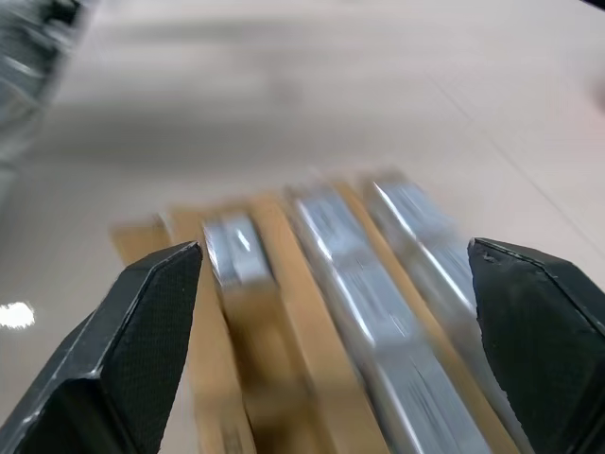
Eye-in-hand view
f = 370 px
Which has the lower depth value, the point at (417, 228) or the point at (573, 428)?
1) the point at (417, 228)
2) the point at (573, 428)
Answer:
2
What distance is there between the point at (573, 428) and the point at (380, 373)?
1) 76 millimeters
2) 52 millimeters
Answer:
1
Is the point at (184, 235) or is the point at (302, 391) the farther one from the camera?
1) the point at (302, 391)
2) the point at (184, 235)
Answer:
2
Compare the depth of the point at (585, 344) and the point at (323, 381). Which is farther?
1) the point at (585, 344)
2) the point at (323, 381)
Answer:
2
